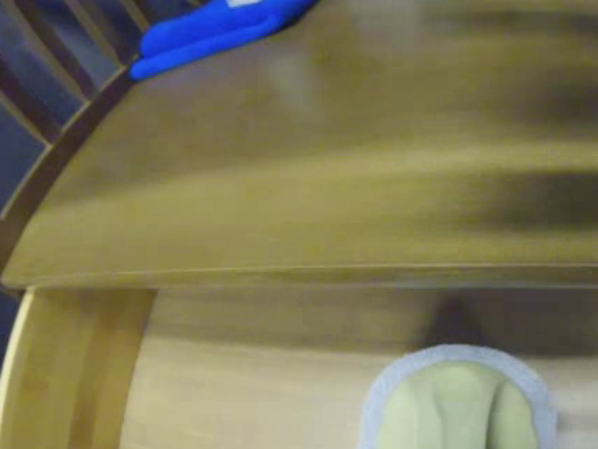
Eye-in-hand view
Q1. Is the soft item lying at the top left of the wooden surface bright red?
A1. No, it is bright blue.

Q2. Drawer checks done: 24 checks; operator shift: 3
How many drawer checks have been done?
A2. 24 checks

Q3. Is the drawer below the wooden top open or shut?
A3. Open

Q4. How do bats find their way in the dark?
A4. Many bats make high-pitched calls and listen for the echoes.

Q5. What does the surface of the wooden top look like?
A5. It is brown and fairly smooth, with a slight sheen where the light falls on it.

Q6. Please give distance of the blue cloth at column 226, row 23 from the countertop at column 506, row 176.
A6. I get 25.2 centimetres.

